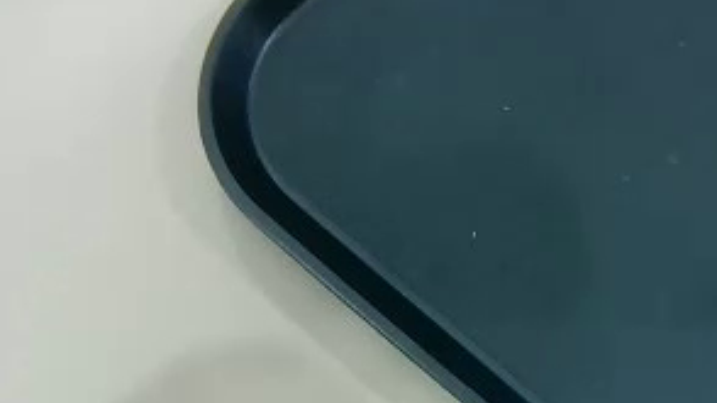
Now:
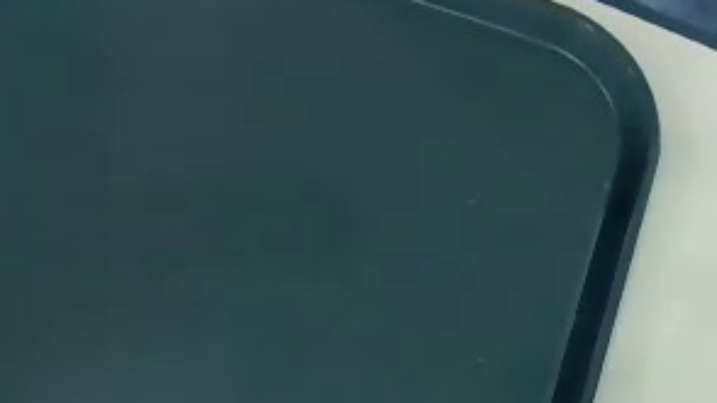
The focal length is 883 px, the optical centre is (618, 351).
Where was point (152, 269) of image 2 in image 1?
out of view
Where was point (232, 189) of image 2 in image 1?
out of view
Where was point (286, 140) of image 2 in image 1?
out of view
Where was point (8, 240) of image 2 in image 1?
[568, 86]
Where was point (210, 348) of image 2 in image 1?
out of view
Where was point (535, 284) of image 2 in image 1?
out of view
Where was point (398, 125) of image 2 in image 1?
out of view
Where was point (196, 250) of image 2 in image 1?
out of view
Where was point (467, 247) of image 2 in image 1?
out of view
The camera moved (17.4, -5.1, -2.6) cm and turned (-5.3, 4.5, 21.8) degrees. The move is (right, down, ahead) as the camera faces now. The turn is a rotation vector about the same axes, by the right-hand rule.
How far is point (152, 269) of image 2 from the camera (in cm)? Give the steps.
Match in image 1: out of view, so can't triangulate
Depth by eye ≈ 31.0 cm
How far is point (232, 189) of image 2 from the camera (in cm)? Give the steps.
Match in image 1: out of view, so can't triangulate
Depth by eye ≈ 32.3 cm
